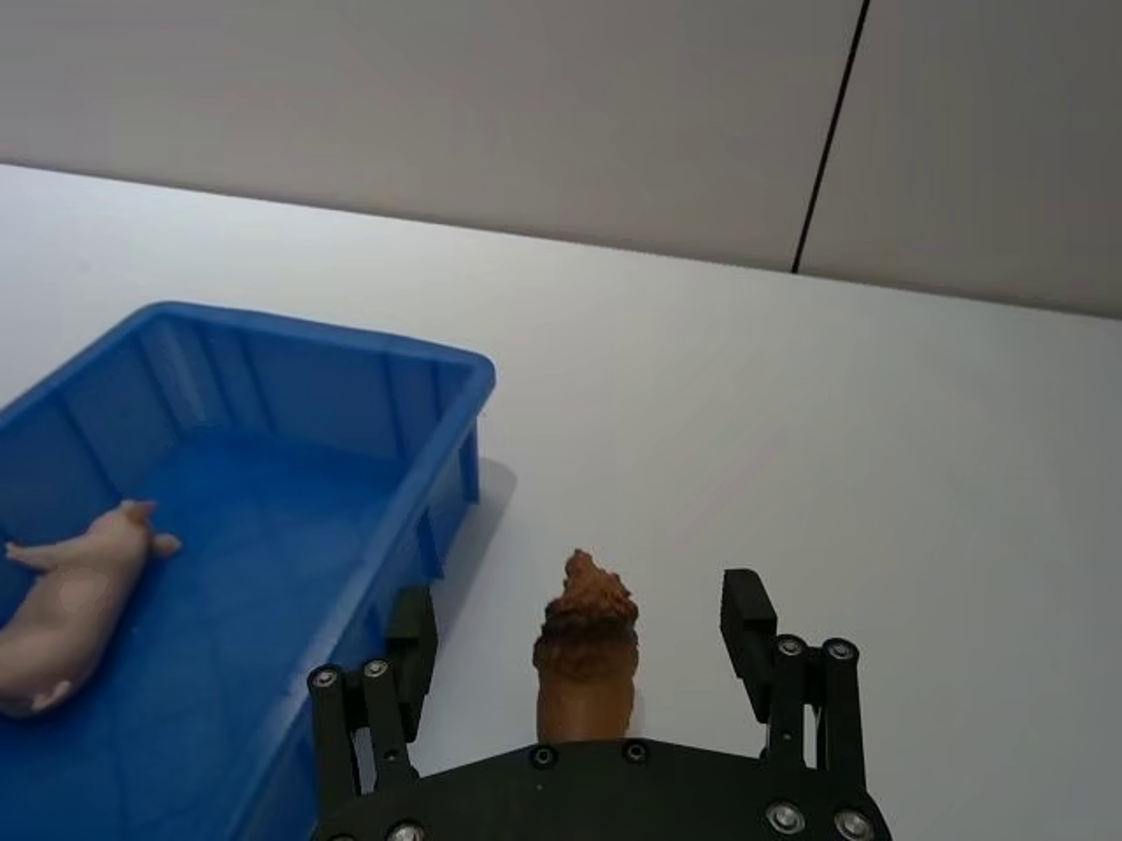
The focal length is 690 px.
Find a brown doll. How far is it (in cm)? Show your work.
Location: (589, 656)
Endpoints: (533, 646), (639, 646)
Size in the image = 639 - 533 = 106 px
Real size ≈ 3.3 cm
Depth = focal length × real size / size in the image = 690 × 3.3 / 106 = 21.5 cm
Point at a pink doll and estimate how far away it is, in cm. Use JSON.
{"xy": [69, 596], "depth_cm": 25.7}
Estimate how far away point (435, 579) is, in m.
0.30
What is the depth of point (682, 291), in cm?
47.9
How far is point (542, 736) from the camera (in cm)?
21.3
